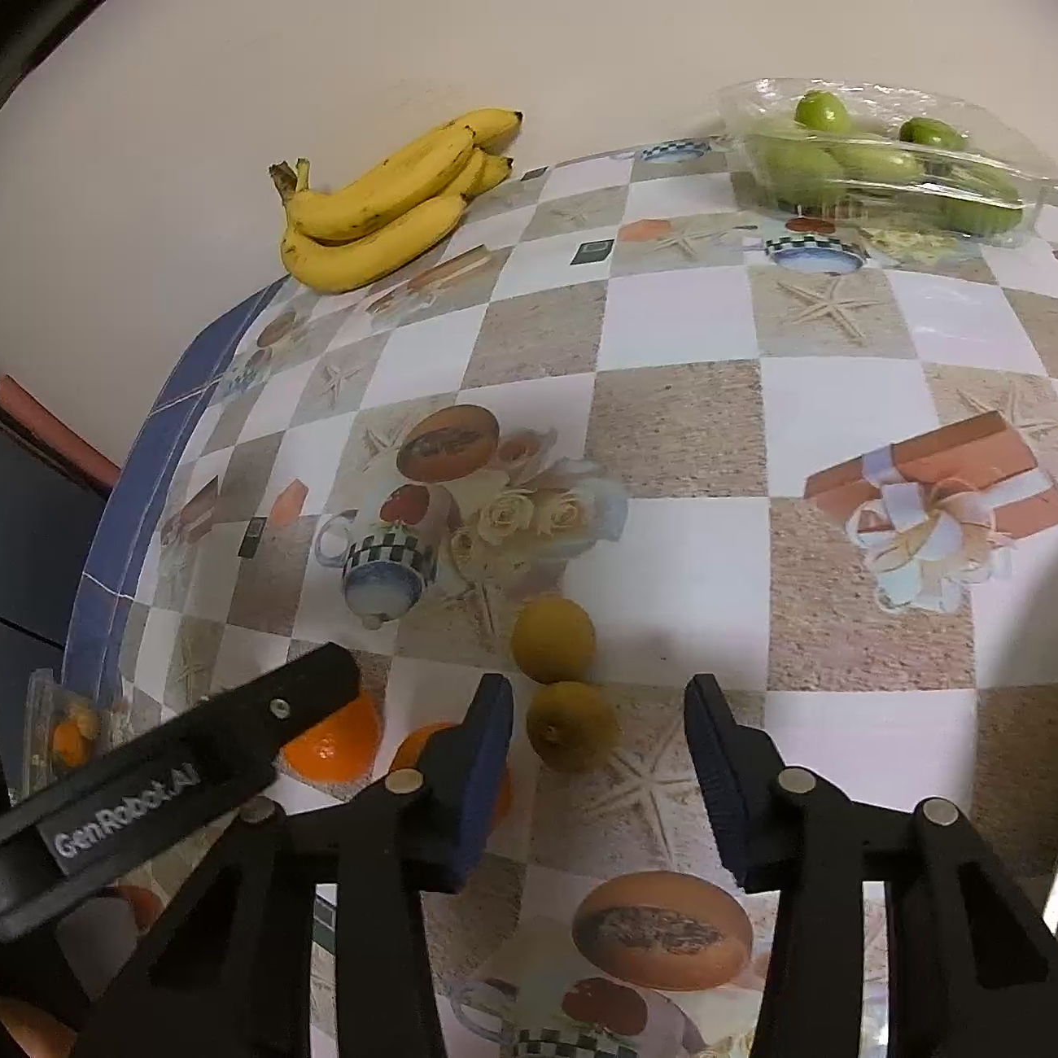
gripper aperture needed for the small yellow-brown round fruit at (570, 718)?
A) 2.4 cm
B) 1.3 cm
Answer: A
